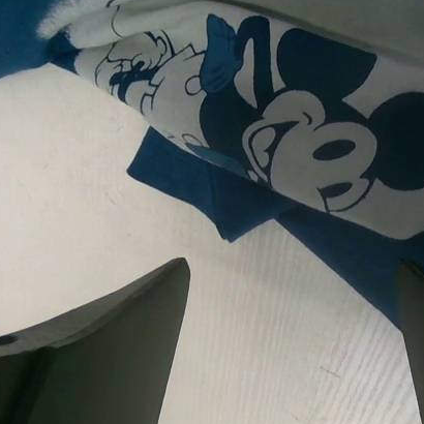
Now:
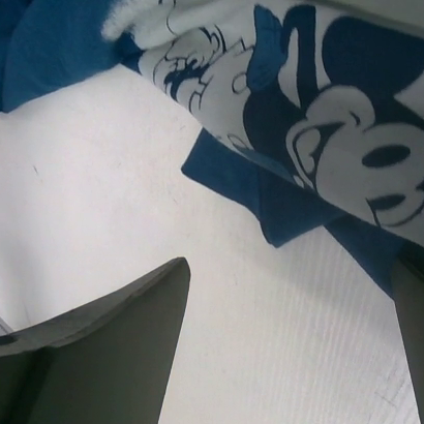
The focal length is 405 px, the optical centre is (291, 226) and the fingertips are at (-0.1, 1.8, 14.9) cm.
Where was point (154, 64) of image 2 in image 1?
[95, 65]
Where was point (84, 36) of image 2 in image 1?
[13, 33]
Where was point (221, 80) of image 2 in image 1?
[173, 82]
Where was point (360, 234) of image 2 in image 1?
[306, 221]
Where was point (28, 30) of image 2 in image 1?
out of view
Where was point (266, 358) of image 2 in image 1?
[214, 349]
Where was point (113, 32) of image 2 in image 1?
[50, 31]
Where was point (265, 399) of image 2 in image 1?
[214, 390]
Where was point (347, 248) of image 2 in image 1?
[295, 236]
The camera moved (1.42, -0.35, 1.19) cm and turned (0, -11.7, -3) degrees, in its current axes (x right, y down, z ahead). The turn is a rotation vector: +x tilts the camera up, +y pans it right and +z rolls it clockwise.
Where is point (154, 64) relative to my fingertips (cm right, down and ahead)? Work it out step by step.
Same point in image 1: (95, 65)
Lens distortion: small
With the camera's turn undone = (95, 65) rotated by (0, 11.7, 3) degrees = (197, 69)
Disparity in x = 197 - 154 = 43 px
Pixels from centre = 197 - 291 = -94 px
Depth = (focal length * move right - pixels from centre * move ahead) / disparity = (405 * 1.42 - (-94) * 1.19) / 43 = (575.1 - (-111.86)) / 43 = 686.96 / 43 = 16.0 cm
Right of the camera = (x - centre x) * depth / focal length = (154 - 291) * 16.0 / 405 = -5.4 cm
Down from the camera = (y - centre y) * depth / focal length = (64 - 226) * 16.0 / 405 = -6.4 cm
From the fingertips = (right, down, depth) - fingertips = (-5.4, -6.4, 16.0) - (-0.1, 1.8, 14.9) = (-5.3, -8.2, 1.1) cm
If I closed now, would that point be between the fingertips? no
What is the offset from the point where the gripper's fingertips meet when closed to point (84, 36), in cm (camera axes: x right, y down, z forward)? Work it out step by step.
Same point in image 1: (13, 33)
Lens distortion: small
With the camera's turn undone = (13, 33) rotated by (0, 11.7, 3) degrees = (130, 42)
Disparity in x = 130 - 84 = 46 px
Pixels from centre = 130 - 291 = -161 px
Depth = (focal length * move right - pixels from centre * move ahead) / disparity = (405 * 1.42 - (-161) * 1.19) / 46 = (575.1 - (-191.59)) / 46 = 766.69 / 46 = 16.7 cm
Right of the camera ≈ -8.7 cm
Down from the camera ≈ -7.9 cm
From the fingertips = (right, down, depth) - fingertips = (-8.7, -7.9, 16.7) - (-0.1, 1.8, 14.9) = (-8.6, -9.7, 1.8) cm
If I closed now, would that point be between the fingertips? no
